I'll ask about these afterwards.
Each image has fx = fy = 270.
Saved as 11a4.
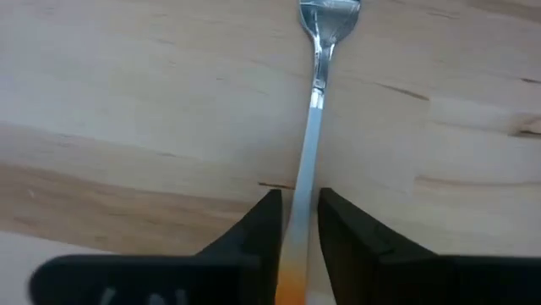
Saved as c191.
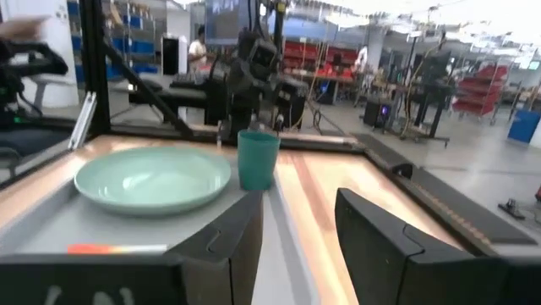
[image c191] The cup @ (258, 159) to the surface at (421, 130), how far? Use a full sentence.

The direct distance between the cup @ (258, 159) and the surface at (421, 130) works out to 5116 mm.

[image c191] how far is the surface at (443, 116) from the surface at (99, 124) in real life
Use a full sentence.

The surface at (99, 124) and the surface at (443, 116) are 5639 mm apart.

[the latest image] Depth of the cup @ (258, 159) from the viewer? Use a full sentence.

From the lens, the cup @ (258, 159) is about 494 mm away.

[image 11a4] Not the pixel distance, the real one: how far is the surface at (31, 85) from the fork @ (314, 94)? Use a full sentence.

distance from the surface at (31, 85) to the fork @ (314, 94) is roughly 111 mm

